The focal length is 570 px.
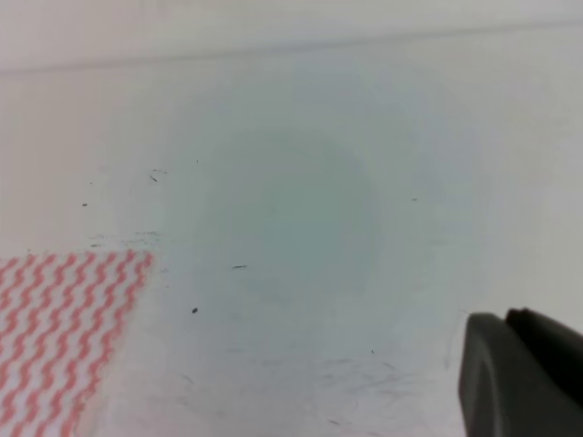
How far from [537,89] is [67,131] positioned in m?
0.475

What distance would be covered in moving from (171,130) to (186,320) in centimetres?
28.7

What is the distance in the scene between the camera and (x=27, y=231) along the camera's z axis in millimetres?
434

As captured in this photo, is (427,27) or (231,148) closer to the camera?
(231,148)

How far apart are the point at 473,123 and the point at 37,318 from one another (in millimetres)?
389

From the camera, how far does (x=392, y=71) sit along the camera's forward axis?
64.5 centimetres

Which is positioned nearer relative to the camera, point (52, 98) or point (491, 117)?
point (491, 117)

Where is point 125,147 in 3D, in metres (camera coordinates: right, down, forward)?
(-0.160, -0.068, 0.551)

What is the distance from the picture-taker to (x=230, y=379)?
0.966ft

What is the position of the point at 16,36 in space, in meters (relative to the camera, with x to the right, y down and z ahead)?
(-0.358, -0.237, 0.749)

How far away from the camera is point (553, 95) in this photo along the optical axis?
552 millimetres

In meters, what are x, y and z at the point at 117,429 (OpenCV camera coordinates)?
(-0.084, 0.102, 0.275)

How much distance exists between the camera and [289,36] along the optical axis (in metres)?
0.733

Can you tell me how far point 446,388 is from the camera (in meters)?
0.279

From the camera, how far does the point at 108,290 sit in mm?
363

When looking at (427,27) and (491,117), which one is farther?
(427,27)

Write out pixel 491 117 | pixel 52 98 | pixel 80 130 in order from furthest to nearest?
pixel 52 98
pixel 80 130
pixel 491 117

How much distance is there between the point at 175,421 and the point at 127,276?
0.128 m

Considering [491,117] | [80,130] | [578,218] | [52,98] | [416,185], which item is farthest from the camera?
[52,98]

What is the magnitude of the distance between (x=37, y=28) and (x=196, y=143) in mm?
353

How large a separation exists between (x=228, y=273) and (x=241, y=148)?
0.184m

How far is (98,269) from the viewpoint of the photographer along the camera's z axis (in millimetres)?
382

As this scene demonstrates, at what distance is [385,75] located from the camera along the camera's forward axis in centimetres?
63.9
